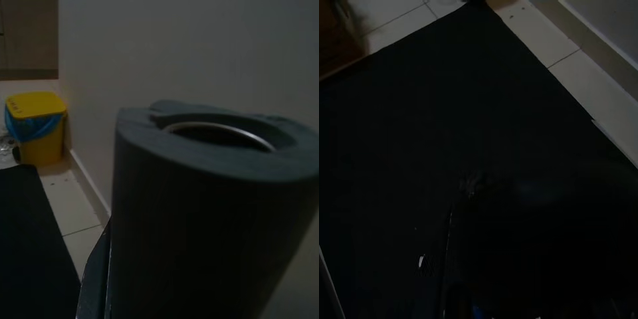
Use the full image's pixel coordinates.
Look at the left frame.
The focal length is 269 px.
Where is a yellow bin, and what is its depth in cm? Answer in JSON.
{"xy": [37, 126], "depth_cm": 104.2}
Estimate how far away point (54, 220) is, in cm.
95.0
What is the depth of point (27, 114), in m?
1.023
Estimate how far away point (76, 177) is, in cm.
113.2
